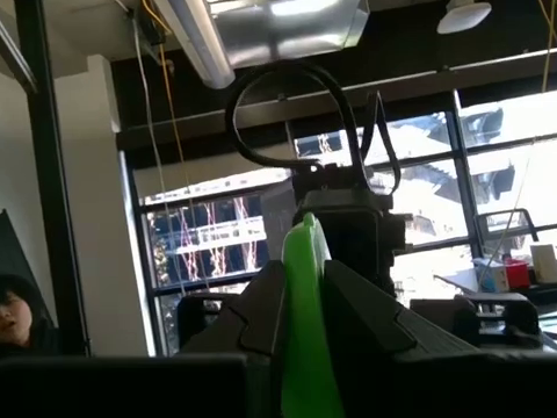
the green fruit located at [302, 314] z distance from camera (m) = 0.1
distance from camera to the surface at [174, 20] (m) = 2.1
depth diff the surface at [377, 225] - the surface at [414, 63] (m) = -3.2
